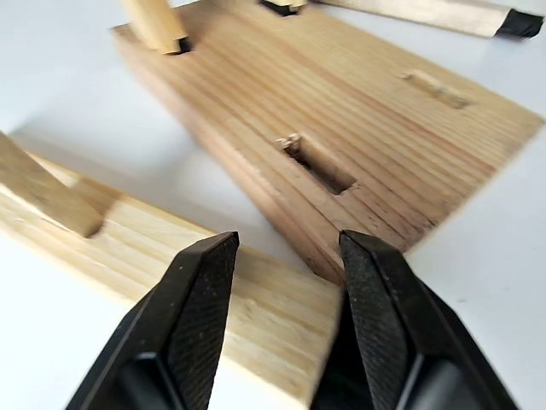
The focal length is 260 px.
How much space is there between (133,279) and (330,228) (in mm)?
82

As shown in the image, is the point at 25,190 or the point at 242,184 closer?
the point at 25,190

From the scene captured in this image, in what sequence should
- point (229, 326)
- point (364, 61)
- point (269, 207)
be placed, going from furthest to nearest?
point (364, 61)
point (269, 207)
point (229, 326)

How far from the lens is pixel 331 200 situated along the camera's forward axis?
4.56 inches

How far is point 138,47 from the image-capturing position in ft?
0.596

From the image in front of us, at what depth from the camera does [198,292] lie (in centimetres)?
6.4

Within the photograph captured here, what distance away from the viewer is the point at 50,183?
0.336 feet

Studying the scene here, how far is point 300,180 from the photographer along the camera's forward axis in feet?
0.399

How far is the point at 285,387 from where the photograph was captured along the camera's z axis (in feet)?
0.267

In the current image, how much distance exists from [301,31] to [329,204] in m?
0.156

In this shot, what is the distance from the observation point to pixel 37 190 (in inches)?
3.91

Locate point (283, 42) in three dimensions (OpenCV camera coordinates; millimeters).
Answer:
(2, -128, 186)

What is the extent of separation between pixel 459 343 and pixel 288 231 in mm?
80

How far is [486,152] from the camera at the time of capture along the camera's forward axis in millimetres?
133

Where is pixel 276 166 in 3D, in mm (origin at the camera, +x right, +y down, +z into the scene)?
(-2, -27, 126)

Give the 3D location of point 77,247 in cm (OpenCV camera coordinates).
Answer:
(-8.5, 1.1, 10.8)

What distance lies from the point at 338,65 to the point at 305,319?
16.1 centimetres

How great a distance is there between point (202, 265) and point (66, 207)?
0.078m

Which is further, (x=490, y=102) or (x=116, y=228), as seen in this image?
(x=490, y=102)

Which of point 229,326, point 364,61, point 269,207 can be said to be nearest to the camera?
point 229,326

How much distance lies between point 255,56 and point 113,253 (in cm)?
15.2

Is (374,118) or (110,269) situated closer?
(110,269)

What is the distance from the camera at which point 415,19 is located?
0.247 m
